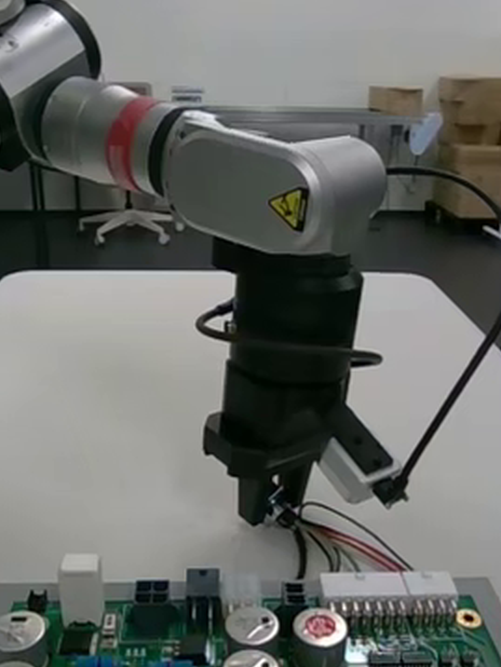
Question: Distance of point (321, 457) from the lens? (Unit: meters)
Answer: ~0.495 m

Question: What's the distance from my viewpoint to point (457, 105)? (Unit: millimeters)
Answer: ~5292 mm

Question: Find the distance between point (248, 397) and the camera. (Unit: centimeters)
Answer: ~49.6 cm

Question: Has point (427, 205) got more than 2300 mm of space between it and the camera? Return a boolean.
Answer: True

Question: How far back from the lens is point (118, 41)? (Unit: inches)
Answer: ~203.1 in

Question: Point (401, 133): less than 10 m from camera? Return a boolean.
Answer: True

